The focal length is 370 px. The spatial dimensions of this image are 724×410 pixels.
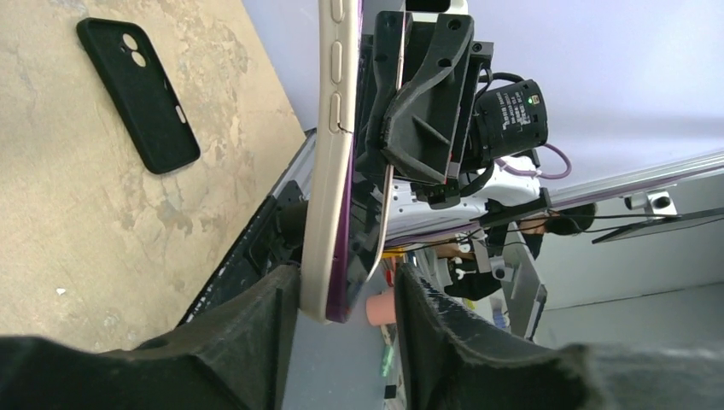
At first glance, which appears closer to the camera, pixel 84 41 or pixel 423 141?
pixel 423 141

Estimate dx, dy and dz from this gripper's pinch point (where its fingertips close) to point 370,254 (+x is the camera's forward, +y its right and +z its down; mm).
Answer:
(13, 9, -5)

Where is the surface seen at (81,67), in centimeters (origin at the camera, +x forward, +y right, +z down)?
(32.2, -25.4, -12.6)

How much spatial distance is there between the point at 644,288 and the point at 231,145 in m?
3.623

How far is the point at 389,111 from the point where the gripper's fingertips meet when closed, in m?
0.069

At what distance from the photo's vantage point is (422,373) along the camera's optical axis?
8.9cm

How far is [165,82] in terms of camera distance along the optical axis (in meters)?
0.404

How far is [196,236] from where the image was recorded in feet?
1.329

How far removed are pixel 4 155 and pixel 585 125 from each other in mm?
815

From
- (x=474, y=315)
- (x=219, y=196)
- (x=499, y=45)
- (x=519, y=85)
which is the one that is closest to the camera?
(x=474, y=315)

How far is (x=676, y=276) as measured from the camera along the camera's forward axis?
2.918 metres

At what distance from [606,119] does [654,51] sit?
12.5cm

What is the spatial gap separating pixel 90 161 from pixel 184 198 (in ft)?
0.336

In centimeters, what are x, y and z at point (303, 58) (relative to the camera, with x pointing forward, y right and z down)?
(69.9, -12.2, -28.7)

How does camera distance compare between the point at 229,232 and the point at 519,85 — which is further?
the point at 229,232

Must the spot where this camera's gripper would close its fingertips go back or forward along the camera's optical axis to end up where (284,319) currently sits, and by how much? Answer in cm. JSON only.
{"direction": "back", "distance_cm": 2.8}

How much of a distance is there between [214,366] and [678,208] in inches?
36.24

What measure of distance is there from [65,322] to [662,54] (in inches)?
34.42

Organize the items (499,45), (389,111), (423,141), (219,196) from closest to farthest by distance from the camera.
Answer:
(389,111)
(423,141)
(219,196)
(499,45)

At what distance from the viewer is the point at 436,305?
9.5cm

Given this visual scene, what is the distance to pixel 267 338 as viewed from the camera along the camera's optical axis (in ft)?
0.328

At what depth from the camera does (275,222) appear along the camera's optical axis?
0.534 m

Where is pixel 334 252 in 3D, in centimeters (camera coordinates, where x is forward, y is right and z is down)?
(12.8, -1.2, 1.5)

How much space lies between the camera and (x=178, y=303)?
0.361 metres

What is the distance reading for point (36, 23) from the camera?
0.295 meters

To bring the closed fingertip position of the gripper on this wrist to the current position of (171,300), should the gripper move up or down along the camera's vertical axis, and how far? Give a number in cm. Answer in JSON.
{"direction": "down", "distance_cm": 6.4}

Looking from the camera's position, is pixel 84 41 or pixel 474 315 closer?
pixel 474 315
